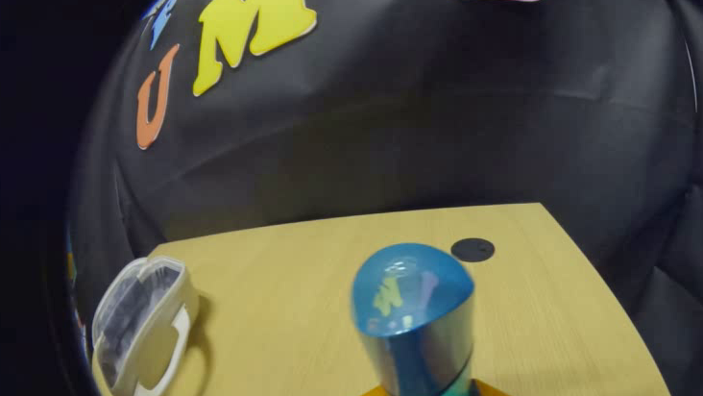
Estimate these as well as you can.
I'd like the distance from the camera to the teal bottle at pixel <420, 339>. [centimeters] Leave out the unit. 6.3
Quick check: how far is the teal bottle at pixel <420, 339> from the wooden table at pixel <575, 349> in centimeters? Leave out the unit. 22.9
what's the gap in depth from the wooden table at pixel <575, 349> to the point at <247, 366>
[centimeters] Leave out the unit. 8.7
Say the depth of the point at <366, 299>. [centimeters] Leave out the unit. 7.4
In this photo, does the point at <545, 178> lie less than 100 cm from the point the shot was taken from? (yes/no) yes
